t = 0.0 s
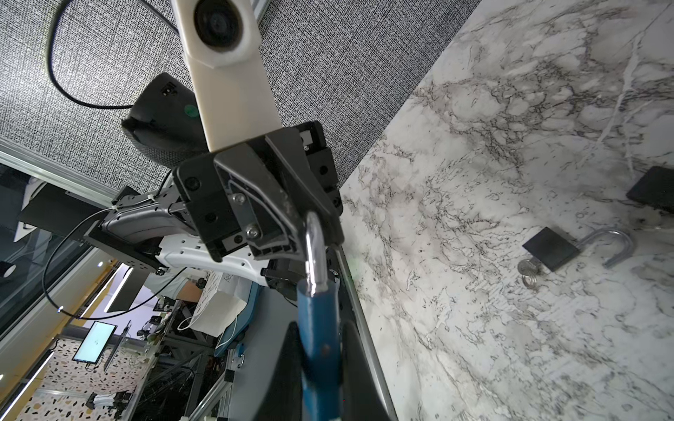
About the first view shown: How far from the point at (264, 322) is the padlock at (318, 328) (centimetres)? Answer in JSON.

{"estimate_cm": 69.2}

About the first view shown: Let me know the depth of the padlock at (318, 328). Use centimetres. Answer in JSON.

{"estimate_cm": 7.4}

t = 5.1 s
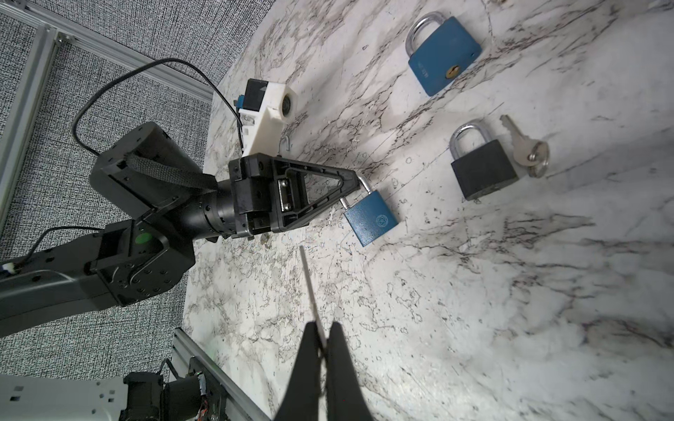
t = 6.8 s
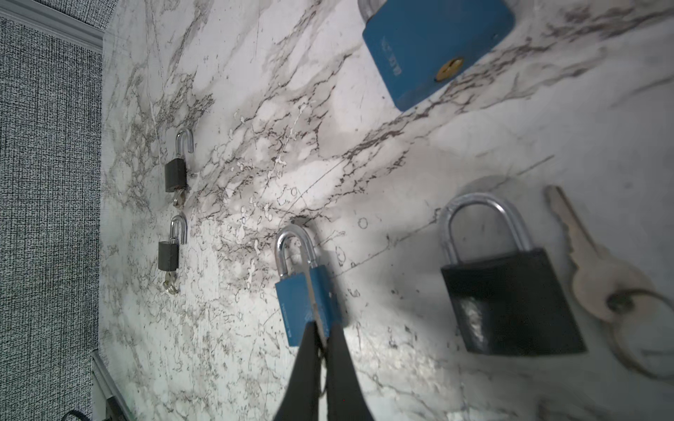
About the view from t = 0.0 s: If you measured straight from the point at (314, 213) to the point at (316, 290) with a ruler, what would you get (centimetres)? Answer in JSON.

{"estimate_cm": 2.6}

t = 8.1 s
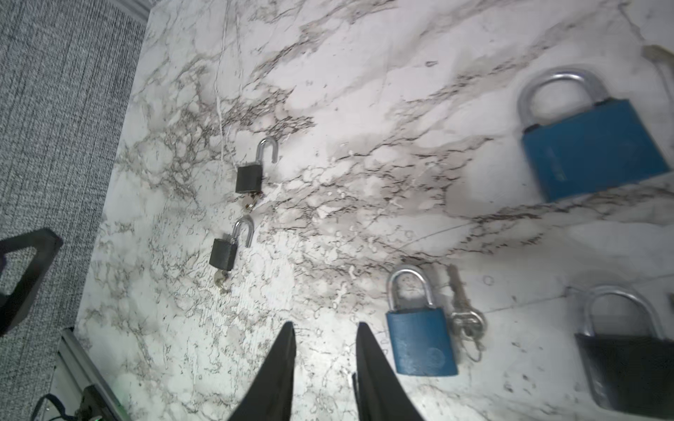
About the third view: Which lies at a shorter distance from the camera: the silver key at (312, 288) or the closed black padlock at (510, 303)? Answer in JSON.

{"estimate": "closed black padlock"}

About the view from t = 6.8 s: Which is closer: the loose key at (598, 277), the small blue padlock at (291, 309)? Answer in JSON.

{"estimate": "loose key"}

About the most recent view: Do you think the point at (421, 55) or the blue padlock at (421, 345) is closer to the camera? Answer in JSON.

{"estimate": "blue padlock at (421, 345)"}

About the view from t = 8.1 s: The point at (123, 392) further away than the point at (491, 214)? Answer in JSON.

{"estimate": true}

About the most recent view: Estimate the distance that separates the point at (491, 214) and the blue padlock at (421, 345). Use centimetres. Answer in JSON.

{"estimate_cm": 8.8}

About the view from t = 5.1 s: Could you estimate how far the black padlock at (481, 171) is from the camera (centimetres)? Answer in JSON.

{"estimate_cm": 15.8}

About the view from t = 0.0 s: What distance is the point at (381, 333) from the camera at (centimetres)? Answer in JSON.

{"estimate_cm": 34.8}

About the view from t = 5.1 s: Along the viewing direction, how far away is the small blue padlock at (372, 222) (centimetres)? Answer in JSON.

{"estimate_cm": 21.0}

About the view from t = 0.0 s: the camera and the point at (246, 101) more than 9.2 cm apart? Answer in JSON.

{"estimate": true}

